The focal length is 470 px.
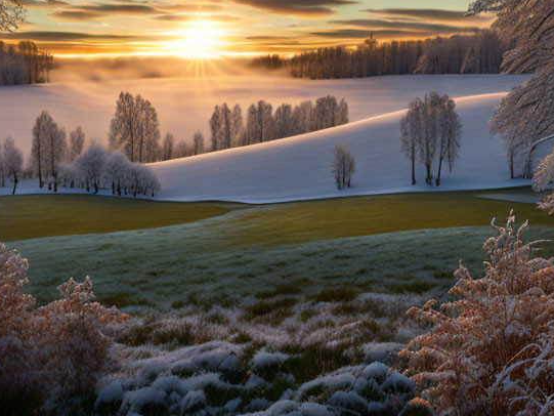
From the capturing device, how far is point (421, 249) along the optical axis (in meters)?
15.8

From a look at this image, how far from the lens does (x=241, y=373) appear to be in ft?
18.2

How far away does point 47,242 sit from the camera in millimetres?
26681

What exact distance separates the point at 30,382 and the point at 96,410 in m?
0.84

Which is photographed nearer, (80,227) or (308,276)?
(308,276)

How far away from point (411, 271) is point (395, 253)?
2.93m

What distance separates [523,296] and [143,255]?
56.8 feet

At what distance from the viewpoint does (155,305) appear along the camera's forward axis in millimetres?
10736

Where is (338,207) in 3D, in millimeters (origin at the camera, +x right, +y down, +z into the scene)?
(5288, -95, 42019)

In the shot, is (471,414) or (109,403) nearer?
(471,414)

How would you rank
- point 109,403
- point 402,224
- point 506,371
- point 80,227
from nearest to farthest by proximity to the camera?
1. point 506,371
2. point 109,403
3. point 402,224
4. point 80,227

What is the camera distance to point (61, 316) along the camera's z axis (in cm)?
530

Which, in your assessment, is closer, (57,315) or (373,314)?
(57,315)

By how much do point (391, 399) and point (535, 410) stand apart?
1479mm

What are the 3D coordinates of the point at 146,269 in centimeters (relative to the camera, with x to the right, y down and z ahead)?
(-459, 216, 1603)

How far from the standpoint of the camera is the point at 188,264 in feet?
54.9

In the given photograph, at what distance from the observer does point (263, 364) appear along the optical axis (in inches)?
225

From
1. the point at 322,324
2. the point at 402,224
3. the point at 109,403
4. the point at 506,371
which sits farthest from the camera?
the point at 402,224

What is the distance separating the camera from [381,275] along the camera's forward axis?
12.3 metres

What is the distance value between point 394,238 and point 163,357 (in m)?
15.3

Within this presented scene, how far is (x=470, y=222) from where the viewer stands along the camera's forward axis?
3022 cm

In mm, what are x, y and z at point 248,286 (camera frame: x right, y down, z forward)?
(-791, 2033, 12236)

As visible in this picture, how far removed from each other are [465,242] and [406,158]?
62788 mm
